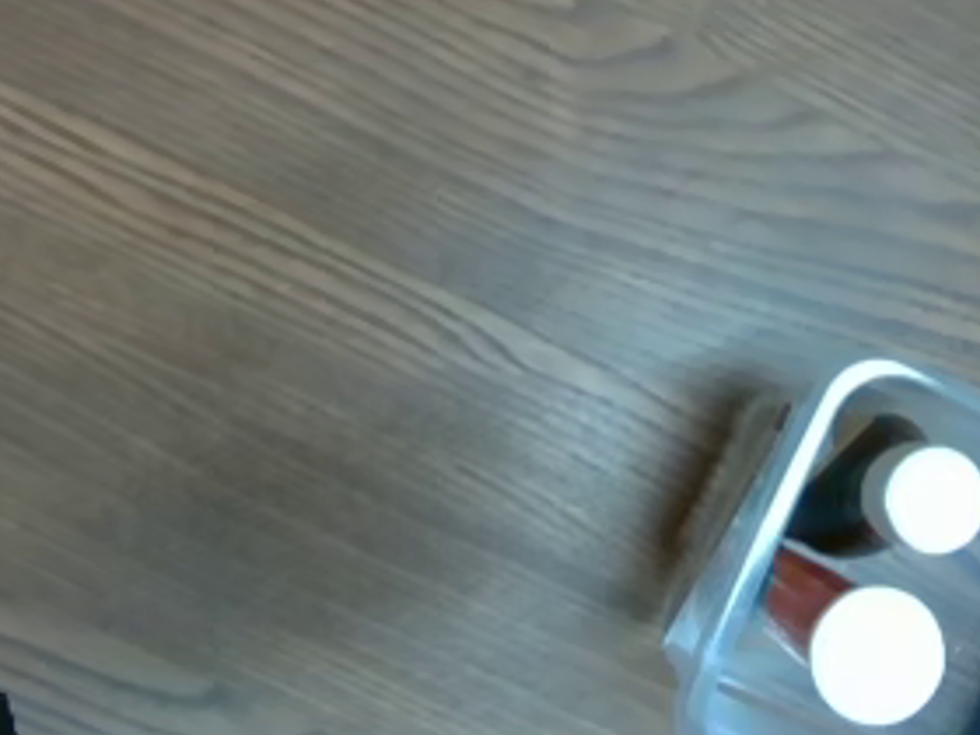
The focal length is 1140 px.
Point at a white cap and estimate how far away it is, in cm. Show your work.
Location: (880, 645)
Edge pixels: (876, 586), (876, 722)
Apparent size = 722 - 586 = 136 px
True size ≈ 3.4 cm
Depth = focal length * true size / apparent size = 1140 * 3.4 / 136 = 28.5 cm
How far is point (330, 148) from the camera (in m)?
0.41
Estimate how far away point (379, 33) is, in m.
0.41
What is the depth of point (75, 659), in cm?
39.6
